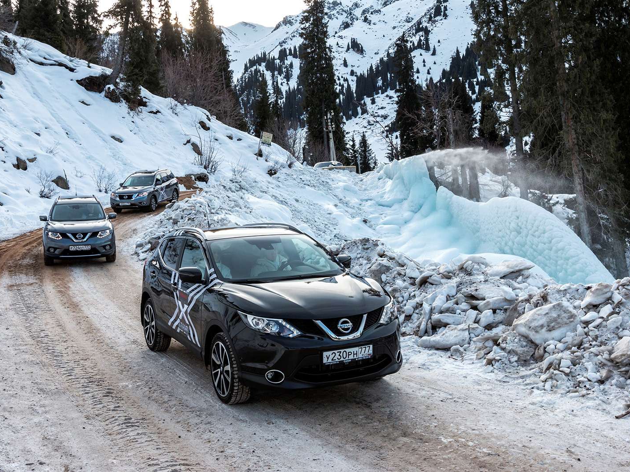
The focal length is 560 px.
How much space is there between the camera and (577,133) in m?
26.7

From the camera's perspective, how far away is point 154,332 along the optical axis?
7506 mm

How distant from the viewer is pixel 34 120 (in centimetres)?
3308

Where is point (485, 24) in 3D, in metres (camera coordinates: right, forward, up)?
(9.71, 32.31, 12.09)

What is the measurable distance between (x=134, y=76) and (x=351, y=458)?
42965 millimetres

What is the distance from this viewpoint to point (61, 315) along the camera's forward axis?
9.86 metres

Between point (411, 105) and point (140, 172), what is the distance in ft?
129

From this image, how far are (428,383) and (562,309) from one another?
184 cm

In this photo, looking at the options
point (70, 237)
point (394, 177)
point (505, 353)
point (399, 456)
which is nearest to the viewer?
point (399, 456)

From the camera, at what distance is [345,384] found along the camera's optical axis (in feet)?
18.2

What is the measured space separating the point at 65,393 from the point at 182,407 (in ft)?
4.88

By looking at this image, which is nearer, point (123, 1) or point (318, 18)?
point (123, 1)

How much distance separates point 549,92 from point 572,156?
135 inches

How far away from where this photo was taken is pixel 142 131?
40953 millimetres

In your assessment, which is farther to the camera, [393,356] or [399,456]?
[393,356]

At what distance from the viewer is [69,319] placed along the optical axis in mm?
9567

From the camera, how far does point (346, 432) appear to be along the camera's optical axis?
15.9 feet

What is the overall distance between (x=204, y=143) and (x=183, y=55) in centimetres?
2652

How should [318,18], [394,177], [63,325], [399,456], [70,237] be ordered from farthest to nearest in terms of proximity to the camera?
[318,18] → [394,177] → [70,237] → [63,325] → [399,456]

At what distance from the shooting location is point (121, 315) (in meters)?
9.81

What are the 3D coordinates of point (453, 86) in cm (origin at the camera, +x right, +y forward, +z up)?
(1594, 6536, 1728)

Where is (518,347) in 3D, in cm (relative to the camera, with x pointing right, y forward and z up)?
(235, 657, -129)
